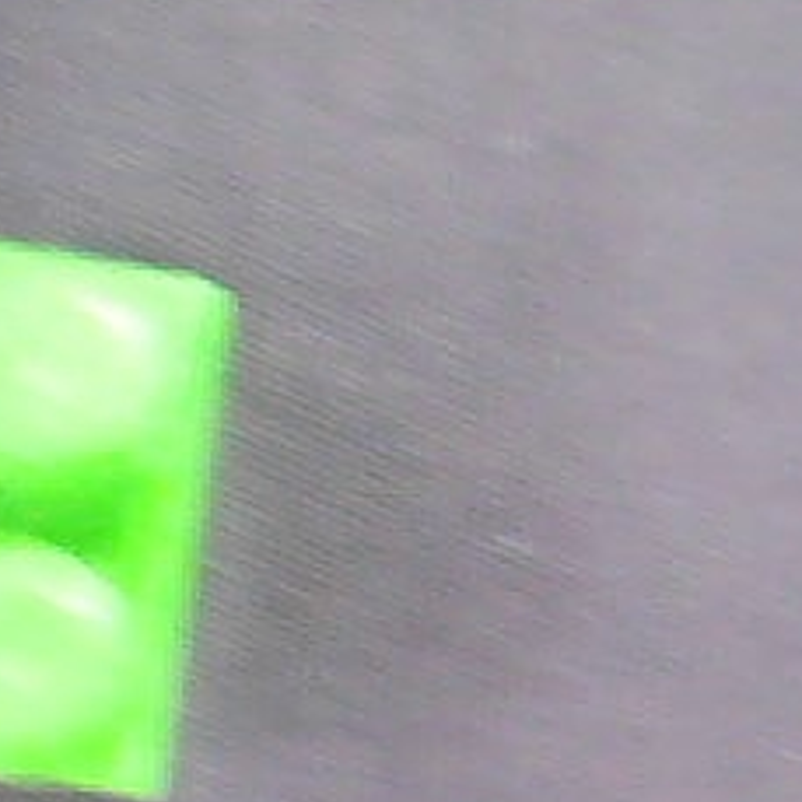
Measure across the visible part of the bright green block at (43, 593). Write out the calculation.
Physical size ≈ 6.4 cm
Opposite edges: (17, 781), (92, 254)
Apparent size = √((92 - 17)² + (781 - 254)²) = 532 px
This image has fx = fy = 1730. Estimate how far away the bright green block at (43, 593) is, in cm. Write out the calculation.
Distance from the camera = focal length · physical size / apparent size = 1730 · 6.4 / 532 = 20.8 cm
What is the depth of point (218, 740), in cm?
24.7
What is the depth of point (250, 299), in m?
0.24
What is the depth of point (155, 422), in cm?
20.7
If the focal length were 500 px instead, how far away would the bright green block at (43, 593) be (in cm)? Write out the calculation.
Distance from the camera = focal length · physical size / apparent size = 500 · 6.4 / 532 = 6.0 cm
